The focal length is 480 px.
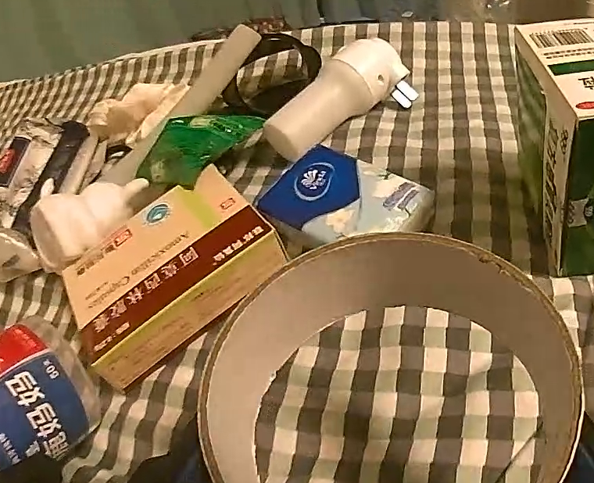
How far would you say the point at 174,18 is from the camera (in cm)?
135.6

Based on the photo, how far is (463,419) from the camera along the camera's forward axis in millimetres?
161

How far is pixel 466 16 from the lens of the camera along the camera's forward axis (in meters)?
1.275

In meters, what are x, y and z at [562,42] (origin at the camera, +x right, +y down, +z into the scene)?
(0.101, -0.082, 0.159)

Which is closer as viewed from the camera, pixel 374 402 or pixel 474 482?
pixel 474 482

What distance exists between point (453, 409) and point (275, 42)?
27.5 centimetres

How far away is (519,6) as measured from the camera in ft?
5.310

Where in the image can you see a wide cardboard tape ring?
[390, 421]

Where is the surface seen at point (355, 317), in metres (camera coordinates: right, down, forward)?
(0.025, 0.033, 0.206)

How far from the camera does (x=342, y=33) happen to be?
383 mm

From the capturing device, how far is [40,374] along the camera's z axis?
17.8cm

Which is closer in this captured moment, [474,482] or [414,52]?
[474,482]

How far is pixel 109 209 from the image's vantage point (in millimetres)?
273

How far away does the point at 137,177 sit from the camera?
0.987 feet

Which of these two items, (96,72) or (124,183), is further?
(96,72)

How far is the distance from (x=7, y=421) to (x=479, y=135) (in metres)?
0.287

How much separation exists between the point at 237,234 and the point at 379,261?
4.49 inches

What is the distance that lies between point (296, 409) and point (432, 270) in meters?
0.091
